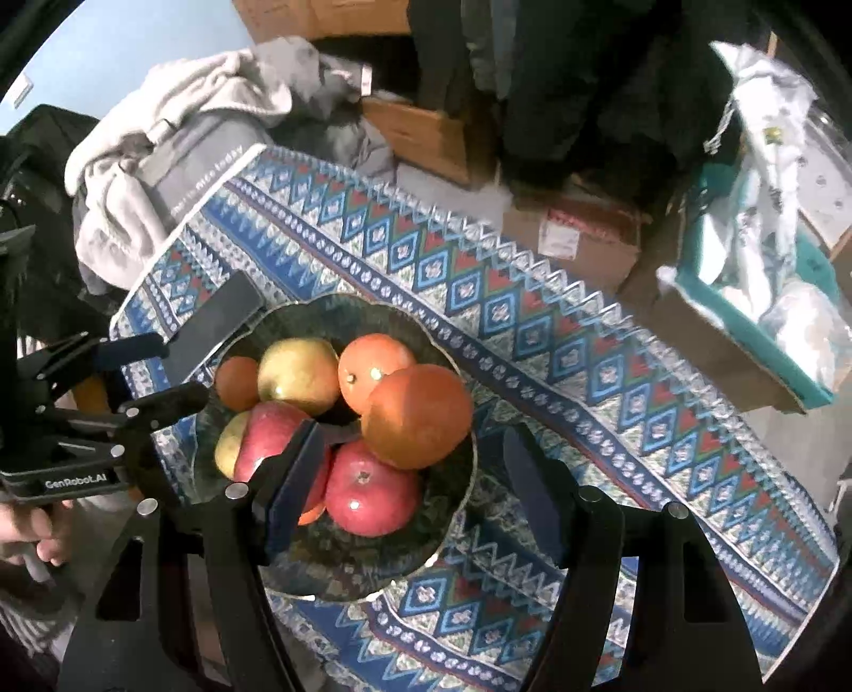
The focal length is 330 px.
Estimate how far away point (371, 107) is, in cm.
67.9
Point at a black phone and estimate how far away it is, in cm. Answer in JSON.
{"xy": [238, 298], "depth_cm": 33.5}
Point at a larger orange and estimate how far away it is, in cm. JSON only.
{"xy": [418, 414], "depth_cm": 16.5}
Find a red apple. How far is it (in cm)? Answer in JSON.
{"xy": [371, 498], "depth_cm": 18.5}
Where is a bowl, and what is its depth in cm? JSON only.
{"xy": [326, 563], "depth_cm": 22.3}
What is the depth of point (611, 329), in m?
0.226
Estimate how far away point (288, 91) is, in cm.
44.5
